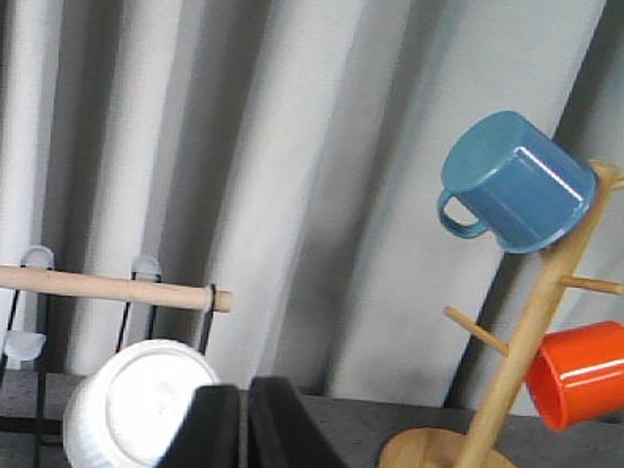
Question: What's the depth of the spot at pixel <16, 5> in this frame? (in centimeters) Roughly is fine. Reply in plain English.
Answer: 49 centimeters or so.

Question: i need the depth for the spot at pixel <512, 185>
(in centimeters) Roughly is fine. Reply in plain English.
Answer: The camera is 49 centimeters from the spot at pixel <512, 185>.

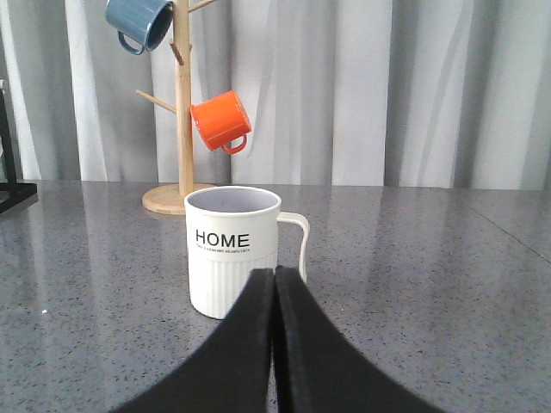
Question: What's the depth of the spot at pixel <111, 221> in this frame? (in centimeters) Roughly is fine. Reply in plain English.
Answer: 57 centimeters or so.

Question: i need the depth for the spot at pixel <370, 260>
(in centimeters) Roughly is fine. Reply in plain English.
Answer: The camera is 48 centimeters from the spot at pixel <370, 260>.

